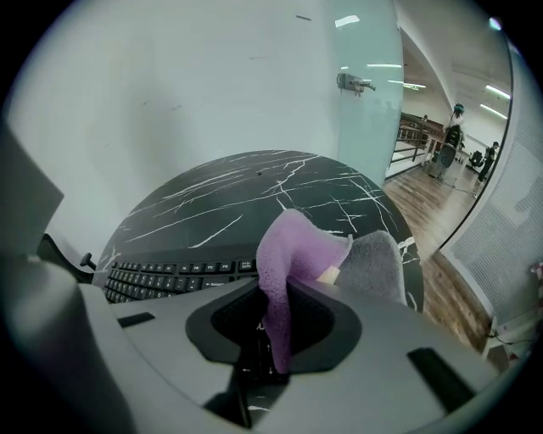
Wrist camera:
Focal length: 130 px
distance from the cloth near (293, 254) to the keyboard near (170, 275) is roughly 0.16 m
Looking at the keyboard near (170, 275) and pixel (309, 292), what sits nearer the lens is pixel (309, 292).
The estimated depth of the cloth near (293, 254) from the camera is 0.12 m.
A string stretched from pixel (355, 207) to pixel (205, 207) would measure 0.31 m.
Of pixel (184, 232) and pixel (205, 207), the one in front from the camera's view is pixel (184, 232).
